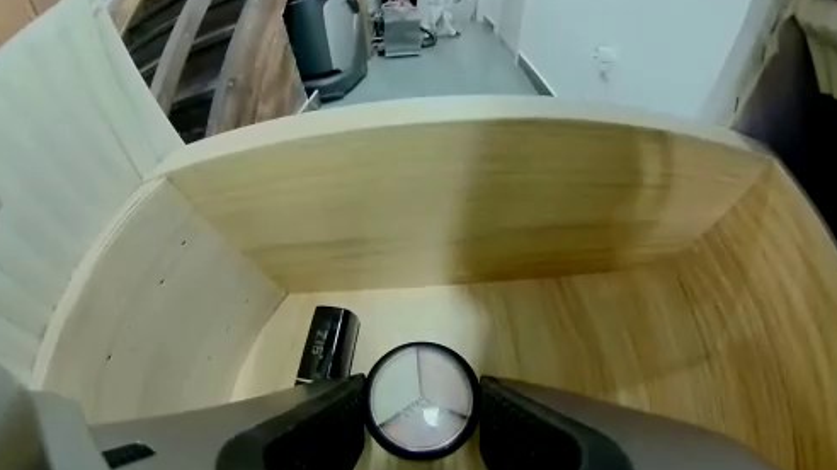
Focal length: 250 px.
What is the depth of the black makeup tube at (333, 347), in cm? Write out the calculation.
Physical size ≈ 2.5 cm
Edge pixels: (305, 342), (354, 352)
Apparent size = √((354 - 305)² + (352 - 342)²) = 50 px
Distance = focal length × physical size / apparent size = 250 × 2.5 / 50 = 12.5 cm
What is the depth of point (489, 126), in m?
0.06
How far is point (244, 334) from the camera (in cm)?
12.1
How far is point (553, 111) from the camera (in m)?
0.06
